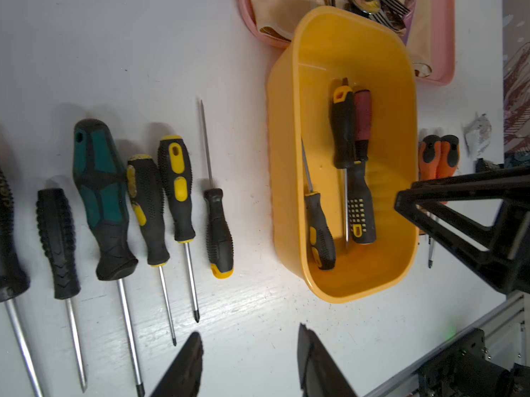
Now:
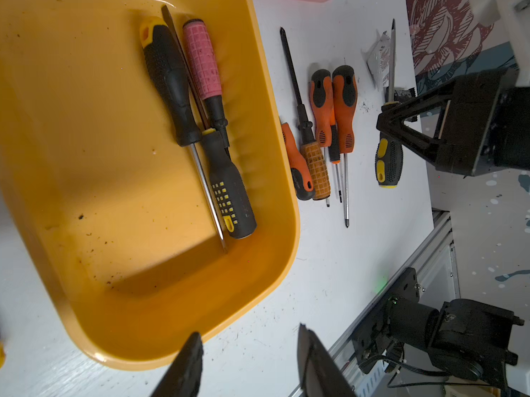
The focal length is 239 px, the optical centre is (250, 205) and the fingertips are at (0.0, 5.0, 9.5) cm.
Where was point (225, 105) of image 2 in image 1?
[369, 147]
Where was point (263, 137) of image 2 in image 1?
[393, 174]
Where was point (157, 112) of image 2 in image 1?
[327, 143]
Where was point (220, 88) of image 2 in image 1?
[369, 135]
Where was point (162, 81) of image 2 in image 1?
[338, 125]
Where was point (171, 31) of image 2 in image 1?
[352, 95]
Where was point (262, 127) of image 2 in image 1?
[394, 167]
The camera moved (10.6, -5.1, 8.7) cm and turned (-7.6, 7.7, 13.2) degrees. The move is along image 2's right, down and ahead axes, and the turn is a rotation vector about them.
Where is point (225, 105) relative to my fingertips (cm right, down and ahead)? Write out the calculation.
Same point in image 1: (369, 147)
Lens distortion: small
Without the rotation = (369, 147) rotated by (7.6, -7.7, -13.2) degrees = (317, 94)
Shift in x = 317 − 225 = 92 px
Pixels from centre = 317 − 250 = 67 px
Depth = (focal length × move right − pixels from centre × move ahead) / shift = (239 × 10.6 − 67 × 8.7) / 92 = (2533.4 − 582.9) / 92 = 1950.5 / 92 = 21.2 cm
Right of the camera ≈ -2.2 cm
Down from the camera ≈ -8.3 cm
From the fingertips = (right, down, depth) − fingertips = (-2.2, -8.3, 21.2) − (0.0, 5.0, 9.5) = (-2.2, -13.3, 11.7) cm
Is that point where the fingertips would close? no
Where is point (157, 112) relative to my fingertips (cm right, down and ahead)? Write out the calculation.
Same point in image 1: (327, 143)
Lens distortion: small
Without the rotation = (327, 143) rotated by (7.6, -7.7, -13.2) degrees = (276, 98)
Shift in x = 276 − 157 = 119 px
Pixels from centre = 276 − 250 = 26 px
Depth = (focal length × move right − pixels from centre × move ahead) / shift = (239 × 10.6 − 26 × 8.7) / 119 = (2533.4 − 226.2) / 119 = 2307.2 / 119 = 19.4 cm
Right of the camera ≈ -7.5 cm
Down from the camera ≈ -7.1 cm
From the fingertips = (right, down, depth) − fingertips = (-7.5, -7.1, 19.4) − (0.0, 5.0, 9.5) = (-7.5, -12.1, 9.9) cm
Is that point where the fingertips would close? no
